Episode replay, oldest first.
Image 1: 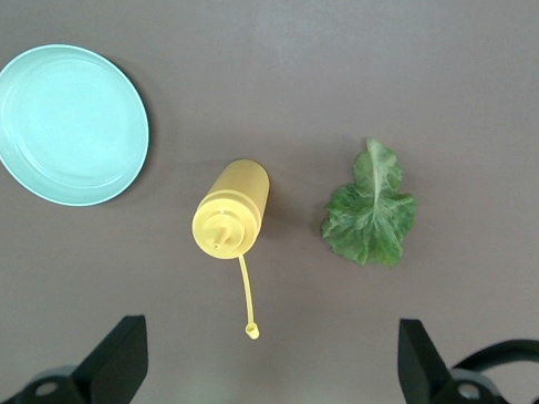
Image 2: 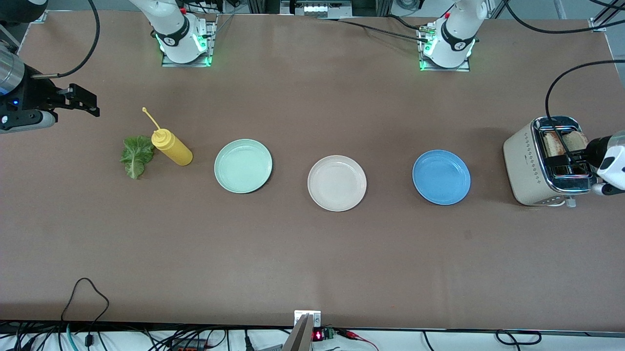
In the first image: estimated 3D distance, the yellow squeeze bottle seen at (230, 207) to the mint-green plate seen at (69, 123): 11.4 inches
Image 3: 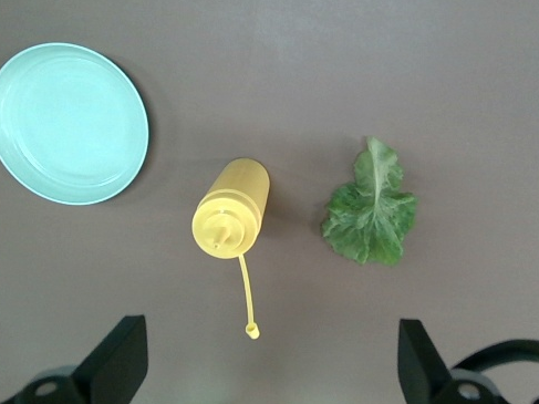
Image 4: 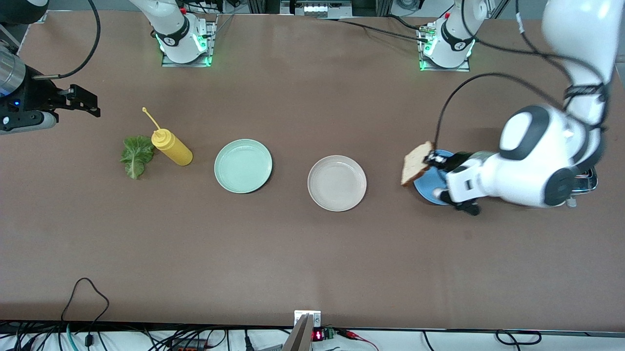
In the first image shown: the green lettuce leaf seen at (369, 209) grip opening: 4.4 inches
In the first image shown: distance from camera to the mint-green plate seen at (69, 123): 21.3 inches
